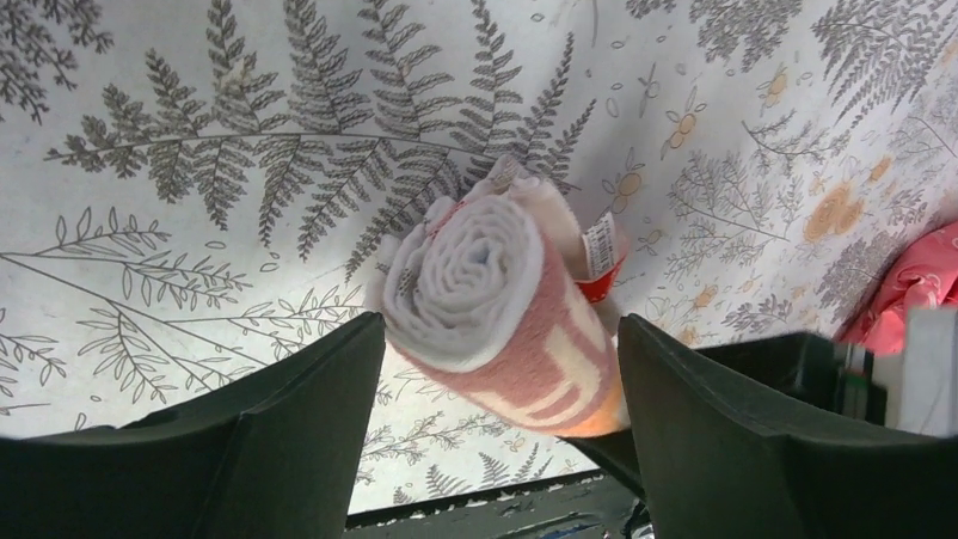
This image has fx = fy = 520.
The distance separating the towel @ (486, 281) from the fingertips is 0.018m.
